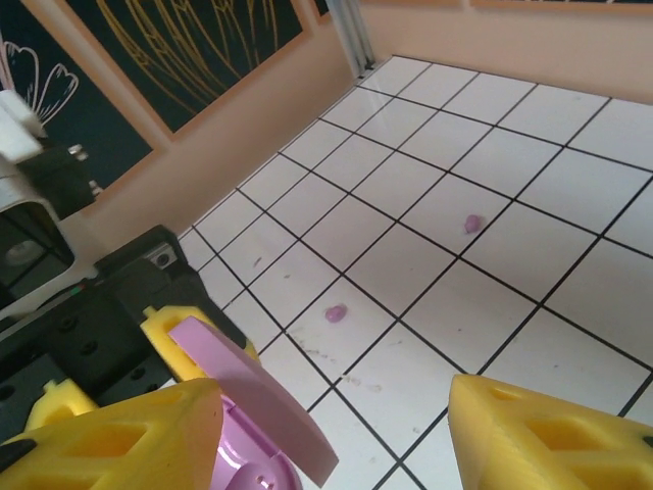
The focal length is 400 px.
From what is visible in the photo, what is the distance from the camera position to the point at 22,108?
0.130 metres

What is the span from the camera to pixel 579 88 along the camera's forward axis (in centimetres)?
54.1

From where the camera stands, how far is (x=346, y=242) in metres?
0.536

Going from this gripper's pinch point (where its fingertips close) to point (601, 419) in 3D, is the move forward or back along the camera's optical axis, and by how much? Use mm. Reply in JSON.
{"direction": "back", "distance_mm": 25}

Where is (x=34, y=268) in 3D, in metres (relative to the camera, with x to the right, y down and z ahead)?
(-0.090, 0.006, 0.123)

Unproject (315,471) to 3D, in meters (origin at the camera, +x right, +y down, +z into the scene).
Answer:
(-0.002, 0.052, 0.093)

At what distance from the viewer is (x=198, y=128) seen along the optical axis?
27.78 inches

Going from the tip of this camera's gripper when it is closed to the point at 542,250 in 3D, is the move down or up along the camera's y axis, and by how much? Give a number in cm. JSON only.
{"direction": "up", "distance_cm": 3.3}

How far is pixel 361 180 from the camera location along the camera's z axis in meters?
0.598

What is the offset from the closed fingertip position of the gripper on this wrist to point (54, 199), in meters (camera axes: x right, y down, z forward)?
(-0.086, -0.050, 0.030)

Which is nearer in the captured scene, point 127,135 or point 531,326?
point 531,326

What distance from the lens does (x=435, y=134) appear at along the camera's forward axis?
1.958 ft

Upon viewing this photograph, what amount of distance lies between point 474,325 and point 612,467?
367 millimetres

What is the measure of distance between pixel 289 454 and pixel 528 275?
15.32 inches

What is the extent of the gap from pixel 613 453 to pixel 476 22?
0.671 meters

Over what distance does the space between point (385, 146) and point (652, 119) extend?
12.99 inches

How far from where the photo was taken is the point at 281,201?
0.643 metres

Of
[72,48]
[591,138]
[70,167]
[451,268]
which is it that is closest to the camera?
[70,167]

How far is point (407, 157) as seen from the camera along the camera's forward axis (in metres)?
0.589

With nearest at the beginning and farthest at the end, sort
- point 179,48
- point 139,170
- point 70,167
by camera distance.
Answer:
point 70,167
point 179,48
point 139,170

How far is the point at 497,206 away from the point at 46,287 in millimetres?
456

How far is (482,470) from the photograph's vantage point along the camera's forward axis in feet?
0.246

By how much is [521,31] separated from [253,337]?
54.7cm

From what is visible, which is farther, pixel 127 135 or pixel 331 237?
pixel 127 135

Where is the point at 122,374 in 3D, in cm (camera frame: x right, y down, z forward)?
(-8.4, 5.1, 16.5)

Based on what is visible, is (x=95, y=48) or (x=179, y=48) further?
(x=179, y=48)

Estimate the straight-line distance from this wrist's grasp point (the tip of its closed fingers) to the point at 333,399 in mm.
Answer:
344
